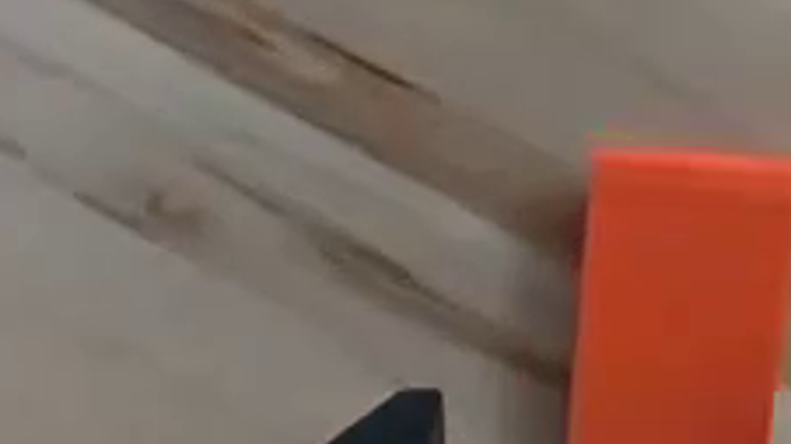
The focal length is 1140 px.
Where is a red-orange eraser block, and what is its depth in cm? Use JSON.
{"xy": [698, 215], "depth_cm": 10.5}
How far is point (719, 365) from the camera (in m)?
0.110
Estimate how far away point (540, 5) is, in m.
0.106
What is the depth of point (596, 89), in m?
0.108
